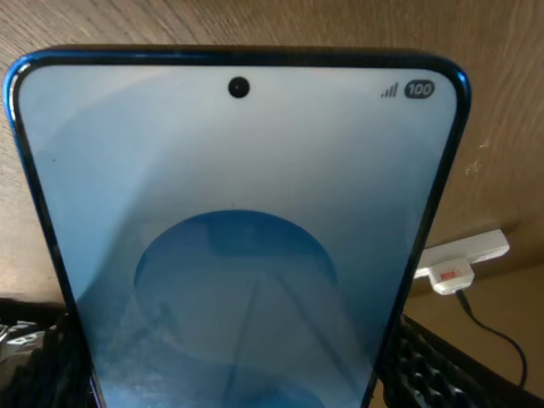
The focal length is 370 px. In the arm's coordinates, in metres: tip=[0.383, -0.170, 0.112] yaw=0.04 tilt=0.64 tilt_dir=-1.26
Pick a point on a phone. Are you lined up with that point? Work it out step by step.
Phone: pixel (236, 168)
Where the gripper would land if it went straight down: (235, 335)
Gap right in the picture ≈ 0.004 m
Gap up in the picture ≈ 0.045 m
Picture right, in the arm's axes = (cos(yaw), sin(yaw)) = (cos(0.04), sin(0.04)) = (0.999, 0.040)
Picture up, in the arm's axes = (-sin(yaw), cos(yaw)) = (-0.040, 0.999)
Move = gap right × picture right + gap up × picture up = 0.004 × (0.999, 0.040) + 0.045 × (-0.040, 0.999) = (0.002, 0.045) m
New position = tip + move = (0.383, -0.170) + (0.002, 0.045) = (0.385, -0.125) m
Distance to move = √(0.002² + 0.045²) = 0.045 m
Lined up (within 0.02 m)? 0.045 ≥ 0.02, so no
